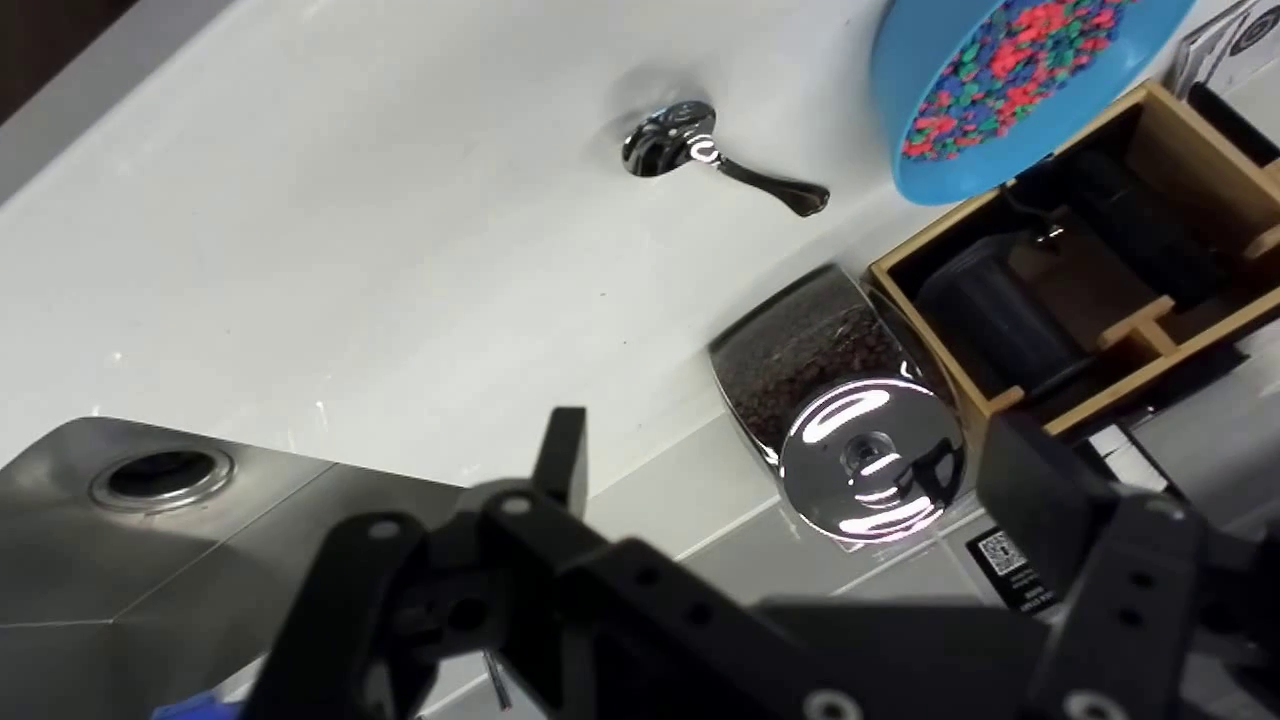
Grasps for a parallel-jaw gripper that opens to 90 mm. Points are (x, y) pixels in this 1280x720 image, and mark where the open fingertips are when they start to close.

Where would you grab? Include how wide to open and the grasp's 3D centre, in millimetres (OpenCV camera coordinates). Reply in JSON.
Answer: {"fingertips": [[723, 188], [756, 149]], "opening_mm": 29, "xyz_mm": [54, -111, 419]}

